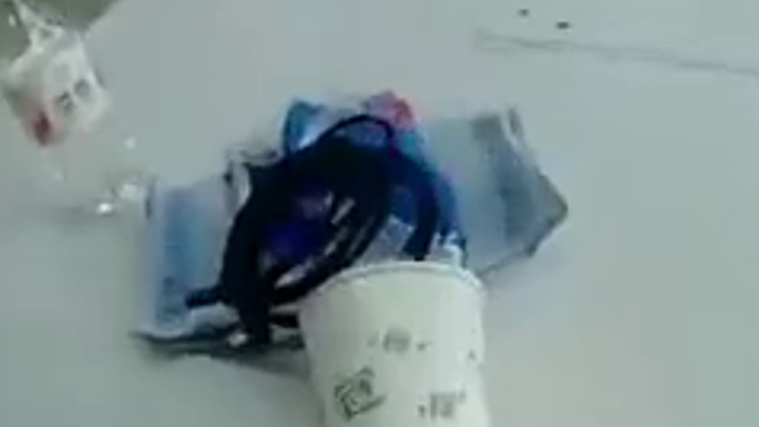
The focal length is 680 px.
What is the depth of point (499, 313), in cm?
29.5
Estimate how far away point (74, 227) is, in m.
0.413
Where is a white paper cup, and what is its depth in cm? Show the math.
Position in the image: (397, 329)
Endpoints: (321, 403), (483, 395)
Size in the image = sqrt((483 - 321)^2 + (403 - 395)^2) = 162 px
Real size ≈ 5.5 cm
Distance from the camera = focal length * real size / size in the image = 680 * 5.5 / 162 = 23.1 cm
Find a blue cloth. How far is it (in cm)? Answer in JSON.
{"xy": [502, 208], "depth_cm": 31.1}
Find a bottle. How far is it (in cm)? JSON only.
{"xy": [55, 90], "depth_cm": 34.0}
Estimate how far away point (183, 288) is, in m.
0.330
